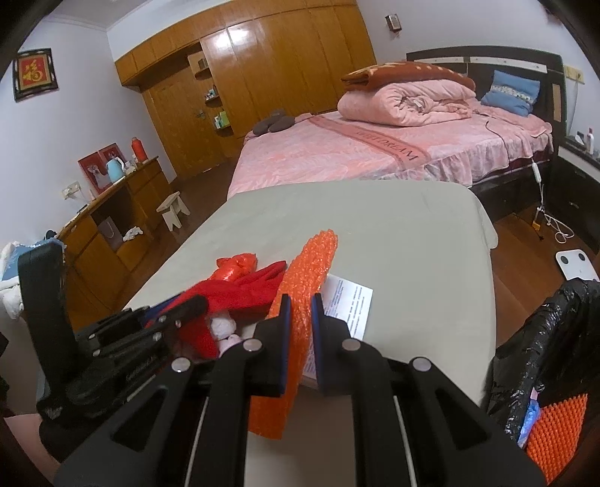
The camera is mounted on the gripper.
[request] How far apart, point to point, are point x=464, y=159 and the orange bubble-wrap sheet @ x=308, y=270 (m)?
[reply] about 0.893 m
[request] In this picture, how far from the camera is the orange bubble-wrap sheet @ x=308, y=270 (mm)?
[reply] about 138 mm
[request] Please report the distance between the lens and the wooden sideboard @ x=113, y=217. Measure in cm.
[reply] about 142.8 cm
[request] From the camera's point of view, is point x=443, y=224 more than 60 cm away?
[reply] no
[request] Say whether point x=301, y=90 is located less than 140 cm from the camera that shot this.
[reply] no
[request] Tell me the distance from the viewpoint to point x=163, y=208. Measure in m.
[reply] about 1.767 m
